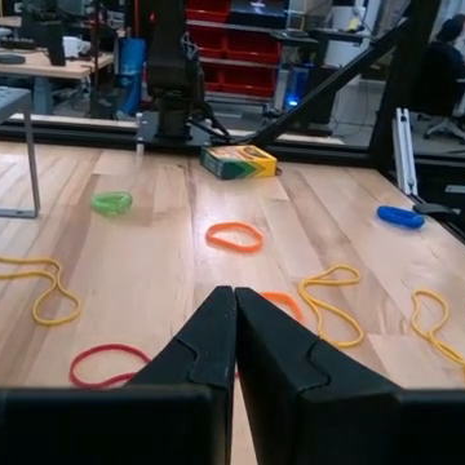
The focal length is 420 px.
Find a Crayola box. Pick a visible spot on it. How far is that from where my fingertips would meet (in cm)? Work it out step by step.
Where the fingertips would meet: pixel (235, 309), depth ≈ 11.0 cm
Crayola box: pixel (235, 162), depth ≈ 61.8 cm
Forward = object depth − fingertip depth = 61.8 − 11.0 = 50.8 cm
Right of the fingertips ≈ 4.7 cm
Down from the fingertips ≈ -12.9 cm
Straight-line distance = √(forward² + right² + down²) = √(50.8² + 4.7² + (-12.9)²) = 52.6 cm
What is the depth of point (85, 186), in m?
0.56
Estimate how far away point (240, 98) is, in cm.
390.5
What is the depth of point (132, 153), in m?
0.69
